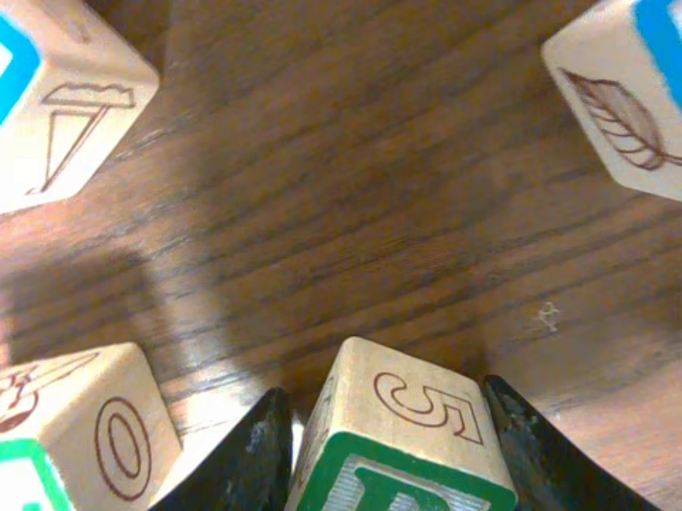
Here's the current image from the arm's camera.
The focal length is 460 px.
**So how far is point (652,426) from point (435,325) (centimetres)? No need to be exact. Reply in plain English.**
5 centimeters

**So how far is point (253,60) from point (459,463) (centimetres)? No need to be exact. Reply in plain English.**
7 centimeters

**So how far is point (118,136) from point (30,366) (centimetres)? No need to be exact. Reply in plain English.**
5 centimeters

